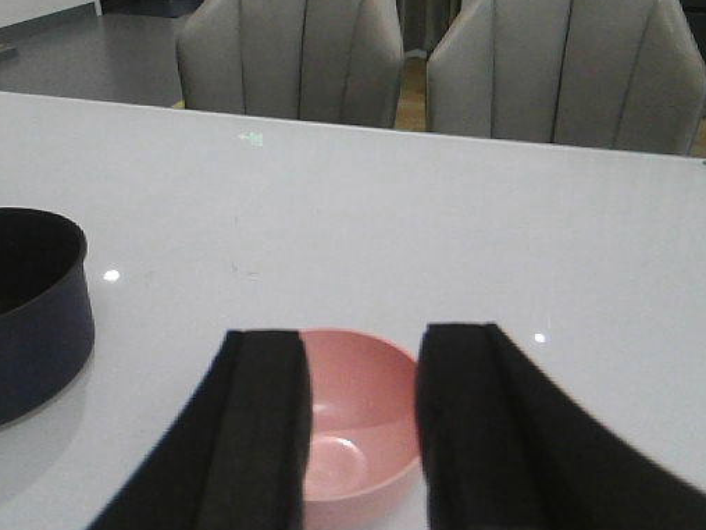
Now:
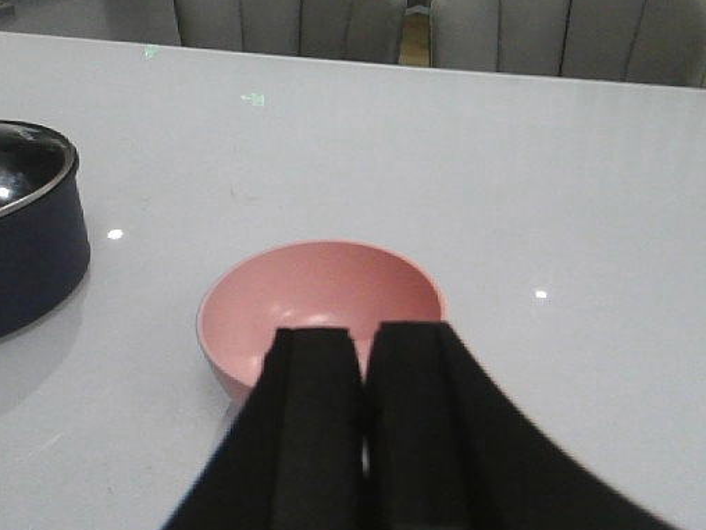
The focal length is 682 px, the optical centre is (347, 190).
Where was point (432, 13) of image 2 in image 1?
[429, 71]
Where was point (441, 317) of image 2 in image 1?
hidden
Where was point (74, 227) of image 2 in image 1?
[80, 313]
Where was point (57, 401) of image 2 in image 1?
[61, 493]
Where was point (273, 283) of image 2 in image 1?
hidden
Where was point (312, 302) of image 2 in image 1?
hidden
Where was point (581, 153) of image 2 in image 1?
[573, 227]
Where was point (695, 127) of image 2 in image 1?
[683, 199]
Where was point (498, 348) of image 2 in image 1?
hidden
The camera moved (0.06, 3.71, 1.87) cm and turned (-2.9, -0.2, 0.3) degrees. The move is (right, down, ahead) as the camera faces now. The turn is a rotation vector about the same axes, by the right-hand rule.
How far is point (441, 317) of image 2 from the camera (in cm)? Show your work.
In image 1: hidden, so can't triangulate
Depth by eye ≈ 37.2 cm
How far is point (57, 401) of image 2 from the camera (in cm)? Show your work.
In image 1: (61, 493)
Lens distortion: small
Corrected for the turn = (61, 493) rotated by (2.9, 0.2, -0.3) degrees = (71, 454)
Parallax in y = 454 - 401 = 53 px
Pixels from centre = 454 - 190 = 264 px
Depth = (focal length · move down - pixels from centre · move ahead) / parallax = (682 · 3.71 - 264 · 1.87) / 53 = (2530.22 - 493.68) / 53 = 2036.54 / 53 = 38.4 cm
